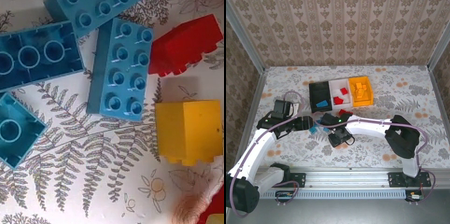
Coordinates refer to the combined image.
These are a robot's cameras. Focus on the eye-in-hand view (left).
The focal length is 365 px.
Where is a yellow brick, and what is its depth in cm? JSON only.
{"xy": [188, 130], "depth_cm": 23.8}
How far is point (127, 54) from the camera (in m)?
0.232
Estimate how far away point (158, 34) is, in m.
0.269
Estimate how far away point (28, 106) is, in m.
0.231
